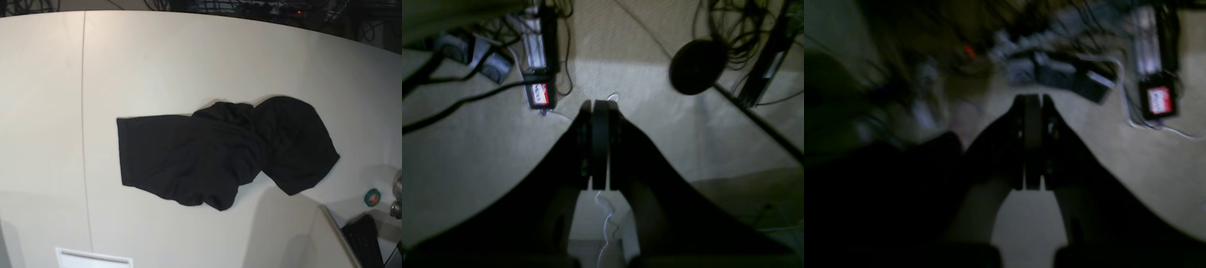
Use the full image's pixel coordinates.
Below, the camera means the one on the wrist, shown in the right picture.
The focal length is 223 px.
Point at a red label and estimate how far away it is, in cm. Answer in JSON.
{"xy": [1158, 100], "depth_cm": 67.9}
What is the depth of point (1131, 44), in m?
0.691
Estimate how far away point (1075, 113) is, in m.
0.819
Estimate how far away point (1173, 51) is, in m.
0.671
